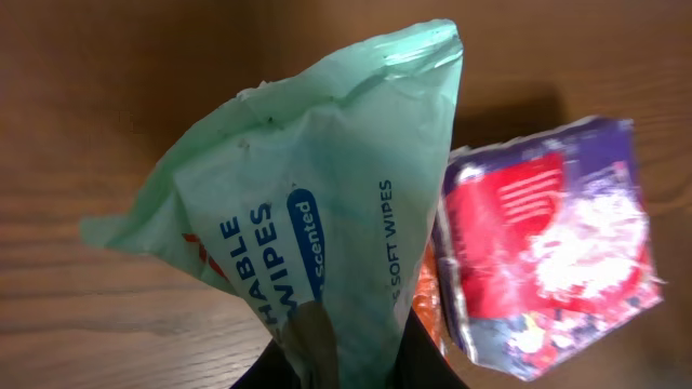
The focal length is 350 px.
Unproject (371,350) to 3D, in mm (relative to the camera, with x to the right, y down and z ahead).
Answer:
(4, 31, 69)

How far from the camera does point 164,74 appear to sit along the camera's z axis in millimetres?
172

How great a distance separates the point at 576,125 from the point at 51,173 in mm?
279

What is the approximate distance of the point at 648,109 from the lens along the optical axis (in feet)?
0.99

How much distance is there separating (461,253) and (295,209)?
0.447 feet

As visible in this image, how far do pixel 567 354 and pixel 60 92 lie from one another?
286 millimetres

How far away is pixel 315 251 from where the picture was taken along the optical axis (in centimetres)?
7.1

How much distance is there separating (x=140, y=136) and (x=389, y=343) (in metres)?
0.16

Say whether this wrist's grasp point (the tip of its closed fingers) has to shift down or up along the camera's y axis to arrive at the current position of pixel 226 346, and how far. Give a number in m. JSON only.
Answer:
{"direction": "down", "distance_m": 0.046}

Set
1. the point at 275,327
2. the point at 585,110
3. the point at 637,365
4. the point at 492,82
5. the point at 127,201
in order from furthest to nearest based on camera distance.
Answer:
the point at 637,365, the point at 585,110, the point at 492,82, the point at 127,201, the point at 275,327

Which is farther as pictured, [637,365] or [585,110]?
[637,365]

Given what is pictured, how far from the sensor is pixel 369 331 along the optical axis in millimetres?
69

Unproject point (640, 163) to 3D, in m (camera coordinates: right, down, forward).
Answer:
(0.250, -0.027, 0.298)

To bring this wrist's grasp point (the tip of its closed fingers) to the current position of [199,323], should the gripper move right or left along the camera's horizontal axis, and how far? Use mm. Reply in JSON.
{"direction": "left", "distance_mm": 76}

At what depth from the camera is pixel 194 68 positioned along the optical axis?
0.580 ft

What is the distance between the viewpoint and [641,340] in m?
0.30

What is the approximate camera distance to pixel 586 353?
0.28m

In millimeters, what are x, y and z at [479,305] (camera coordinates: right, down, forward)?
(69, 58, 185)

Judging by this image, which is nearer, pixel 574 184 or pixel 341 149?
pixel 341 149

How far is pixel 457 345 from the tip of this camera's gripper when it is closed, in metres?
0.15

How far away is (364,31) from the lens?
209mm

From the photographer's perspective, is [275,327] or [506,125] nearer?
[275,327]

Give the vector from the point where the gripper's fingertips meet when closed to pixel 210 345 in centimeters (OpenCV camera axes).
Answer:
(-7.1, 4.4, 8.5)

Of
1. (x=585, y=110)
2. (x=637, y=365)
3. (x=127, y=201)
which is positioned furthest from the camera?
(x=637, y=365)

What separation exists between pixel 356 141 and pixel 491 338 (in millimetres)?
160

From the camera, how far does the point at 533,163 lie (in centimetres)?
18.1

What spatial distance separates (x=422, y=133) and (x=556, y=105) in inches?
9.49
